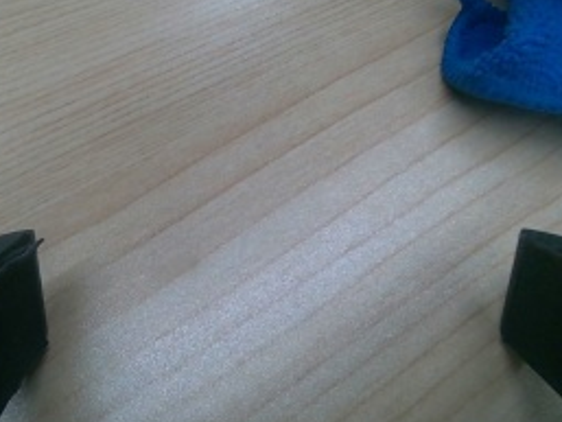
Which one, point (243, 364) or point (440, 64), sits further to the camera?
point (440, 64)

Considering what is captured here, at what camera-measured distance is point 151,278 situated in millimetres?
99

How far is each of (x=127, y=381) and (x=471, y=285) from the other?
0.244 feet

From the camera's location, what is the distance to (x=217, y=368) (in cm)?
9.2

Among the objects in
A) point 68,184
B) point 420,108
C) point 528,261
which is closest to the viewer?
point 528,261

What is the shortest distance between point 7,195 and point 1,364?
0.05 m

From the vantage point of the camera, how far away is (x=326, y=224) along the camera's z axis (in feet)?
0.36

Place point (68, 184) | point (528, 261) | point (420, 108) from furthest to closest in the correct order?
point (420, 108)
point (68, 184)
point (528, 261)

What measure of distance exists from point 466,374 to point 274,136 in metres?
0.07

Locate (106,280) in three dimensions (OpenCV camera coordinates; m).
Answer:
(-0.038, 0.015, 0.098)

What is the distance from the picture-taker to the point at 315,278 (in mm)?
103

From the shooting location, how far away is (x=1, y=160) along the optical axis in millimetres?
108

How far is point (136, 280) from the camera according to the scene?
0.10 meters

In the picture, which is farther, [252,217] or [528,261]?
[252,217]

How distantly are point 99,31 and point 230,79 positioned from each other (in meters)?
0.04

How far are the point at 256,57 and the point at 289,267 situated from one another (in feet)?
0.20

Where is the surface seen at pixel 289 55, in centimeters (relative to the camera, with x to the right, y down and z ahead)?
(0.2, -4.3, 13.2)

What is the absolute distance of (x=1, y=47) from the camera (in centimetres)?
12.5

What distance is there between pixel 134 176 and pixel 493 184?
0.279 ft

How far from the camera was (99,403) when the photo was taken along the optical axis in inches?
3.42

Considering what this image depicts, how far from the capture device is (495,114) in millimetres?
129

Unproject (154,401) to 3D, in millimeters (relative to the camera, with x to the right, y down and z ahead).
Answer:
(-24, 37, 88)

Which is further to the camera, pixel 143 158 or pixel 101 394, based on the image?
pixel 143 158
